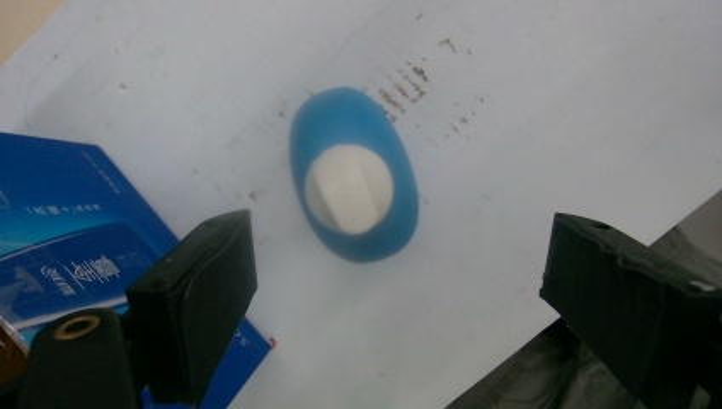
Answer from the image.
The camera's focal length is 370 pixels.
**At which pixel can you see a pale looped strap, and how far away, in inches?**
This image doesn't seem to have a pale looped strap in it.

**Give the pixel coordinates of the upright blue bottle.**
(356,186)

